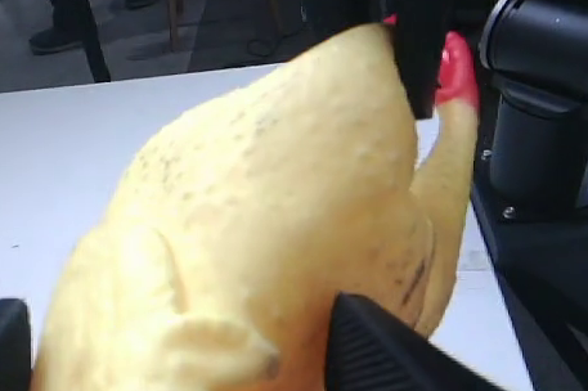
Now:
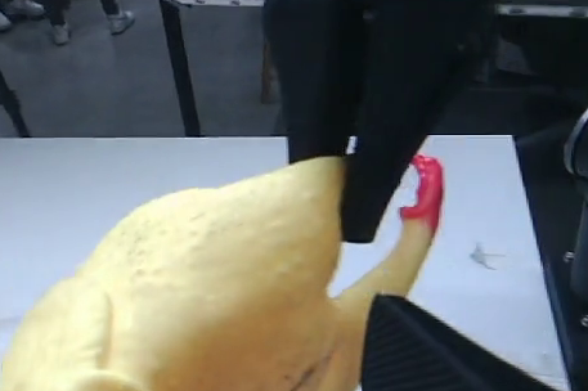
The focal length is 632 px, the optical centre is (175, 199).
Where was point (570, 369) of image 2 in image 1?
[496, 263]
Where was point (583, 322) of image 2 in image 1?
[505, 214]
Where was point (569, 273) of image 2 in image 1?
[488, 170]
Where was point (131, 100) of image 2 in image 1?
[35, 61]
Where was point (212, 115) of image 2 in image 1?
[122, 68]
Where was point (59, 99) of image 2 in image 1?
out of view
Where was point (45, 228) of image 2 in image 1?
out of view
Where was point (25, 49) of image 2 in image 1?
out of view
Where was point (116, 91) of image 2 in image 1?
[18, 53]
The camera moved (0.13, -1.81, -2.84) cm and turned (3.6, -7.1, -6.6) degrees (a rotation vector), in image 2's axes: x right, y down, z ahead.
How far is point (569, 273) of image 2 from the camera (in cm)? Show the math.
Match in image 1: (488, 170)
Lens distortion: small
Without the rotation = (488, 170) rotated by (-3.6, 7.1, 6.6) degrees = (592, 253)
Parallax in x = 592 - 569 = 23 px
Pixels from centre = 592 - 175 = 417 px
Depth = (focal length * move right - pixels from centre * move ahead) / parallax = (632 * 0.13 - 417 * (-2.84)) / 23 = (82.16 - (-1184.28)) / 23 = 1266.44 / 23 = 55.1 cm
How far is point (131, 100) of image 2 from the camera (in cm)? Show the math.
Match in image 1: (35, 61)
Lens distortion: small
Without the rotation = (35, 61) rotated by (-3.6, 7.1, 6.6) degrees = (130, 94)
Parallax in y = 94 - 100 = -6 px, too small to triangulate
Depth: about 263.4 cm
